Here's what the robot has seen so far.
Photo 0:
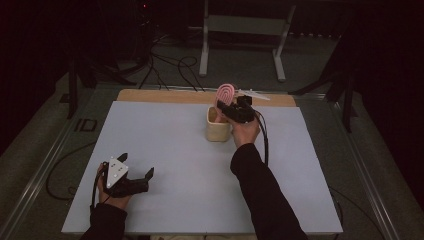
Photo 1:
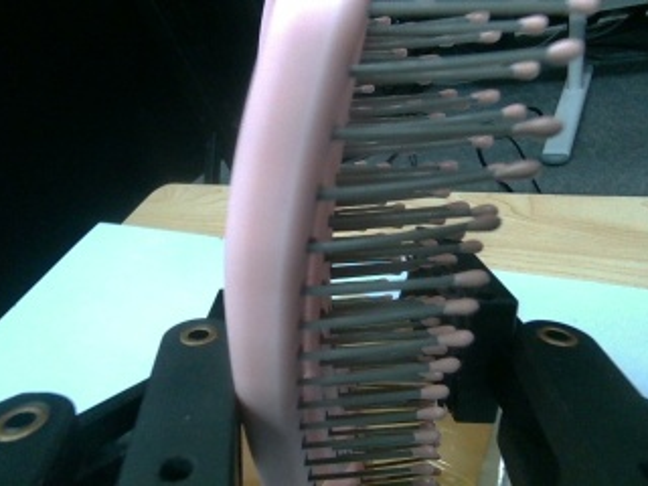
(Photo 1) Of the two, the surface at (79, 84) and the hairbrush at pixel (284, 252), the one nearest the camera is the hairbrush at pixel (284, 252).
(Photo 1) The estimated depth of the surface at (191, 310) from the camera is 33.7 cm.
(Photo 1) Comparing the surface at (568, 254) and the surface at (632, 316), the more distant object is the surface at (568, 254).
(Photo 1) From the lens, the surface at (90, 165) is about 112.3 cm away.
